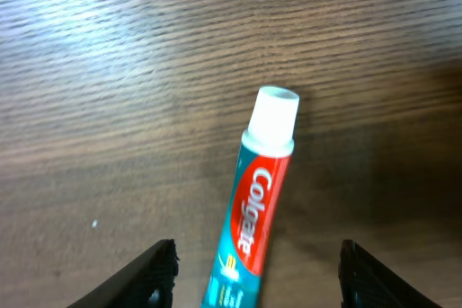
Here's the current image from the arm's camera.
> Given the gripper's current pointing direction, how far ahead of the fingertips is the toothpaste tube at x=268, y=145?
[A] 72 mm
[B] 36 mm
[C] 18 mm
B
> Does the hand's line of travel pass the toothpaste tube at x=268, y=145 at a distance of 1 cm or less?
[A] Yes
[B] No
B
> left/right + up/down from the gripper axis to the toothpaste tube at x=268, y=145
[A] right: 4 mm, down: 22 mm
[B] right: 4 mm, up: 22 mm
B
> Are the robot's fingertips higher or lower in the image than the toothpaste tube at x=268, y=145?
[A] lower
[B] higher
A
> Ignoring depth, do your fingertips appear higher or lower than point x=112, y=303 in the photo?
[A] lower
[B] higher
B
